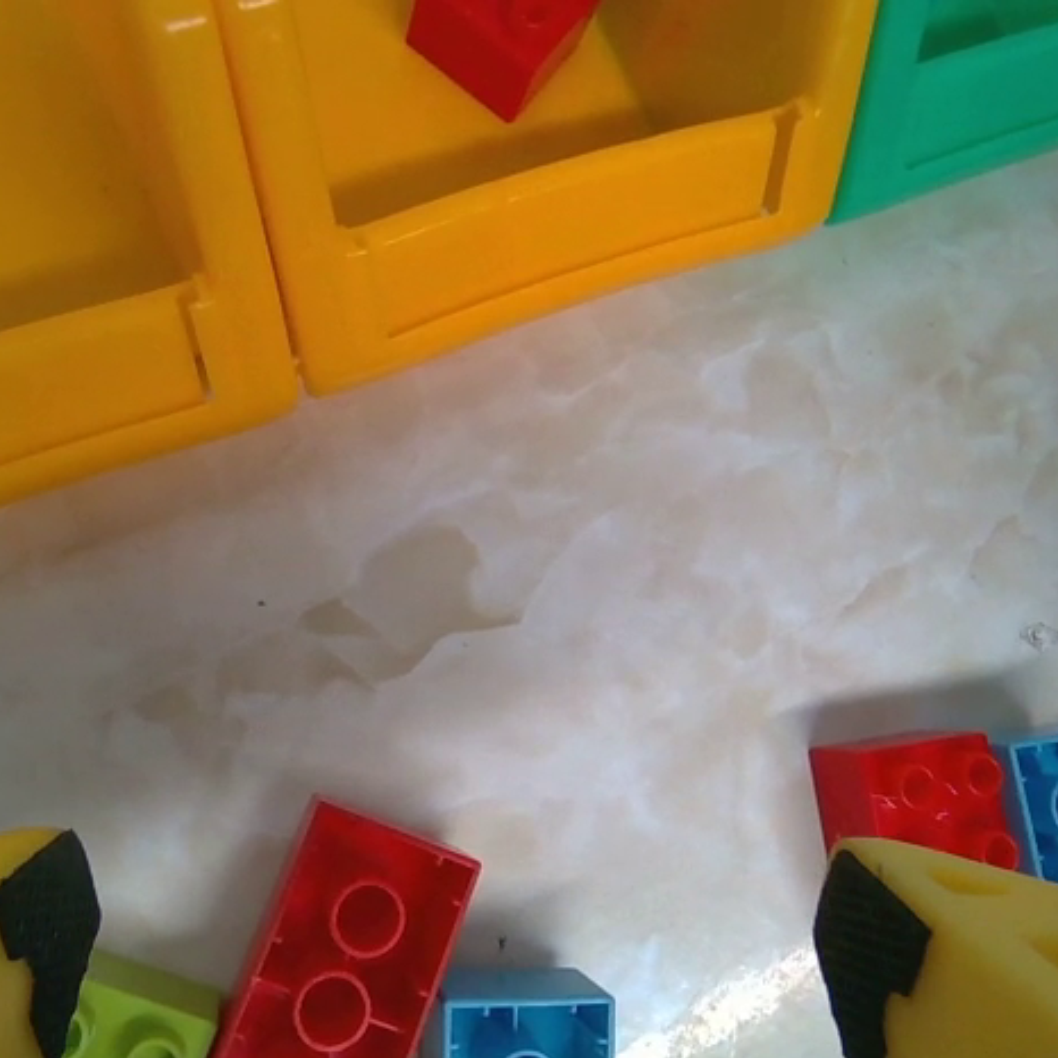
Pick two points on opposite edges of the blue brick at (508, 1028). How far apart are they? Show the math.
Actual size: about 3.3 cm
Edges: (430, 1028), (614, 1028)
Size in the image = 614 - 430 = 184 px
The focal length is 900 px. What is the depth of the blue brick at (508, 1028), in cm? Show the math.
Depth = focal length * actual size / size in the image = 900 * 3.3 / 184 = 16.1 cm
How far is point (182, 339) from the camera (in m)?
0.147
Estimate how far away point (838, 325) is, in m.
0.224
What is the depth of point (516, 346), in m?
0.205
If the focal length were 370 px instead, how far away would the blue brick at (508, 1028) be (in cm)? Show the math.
Depth = focal length * actual size / size in the image = 370 * 3.3 / 184 = 6.6 cm
